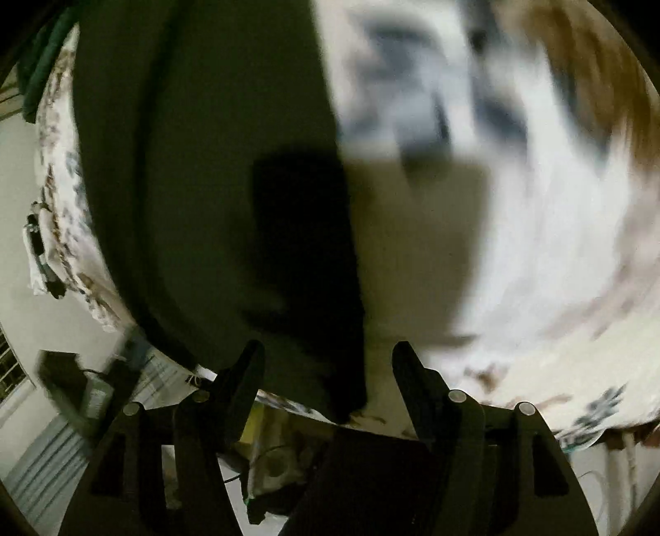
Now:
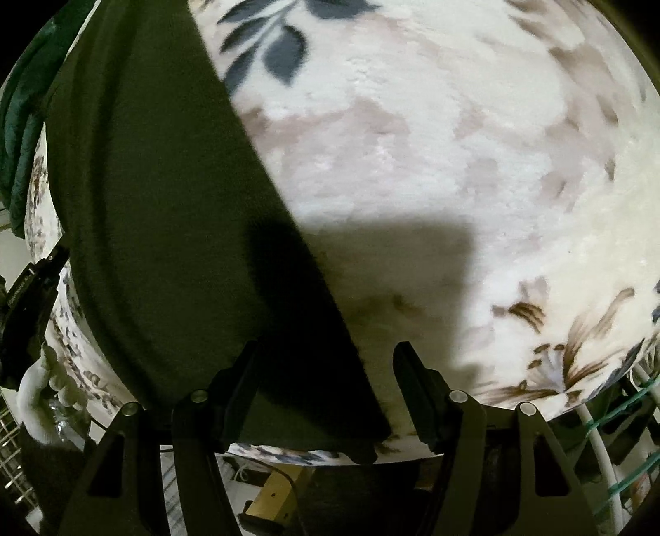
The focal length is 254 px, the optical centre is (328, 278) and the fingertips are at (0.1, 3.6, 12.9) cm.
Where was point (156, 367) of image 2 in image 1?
[170, 323]
